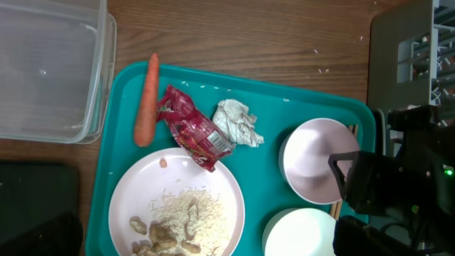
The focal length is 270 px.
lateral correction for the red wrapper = left
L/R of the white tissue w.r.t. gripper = right
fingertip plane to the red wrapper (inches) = 10.4
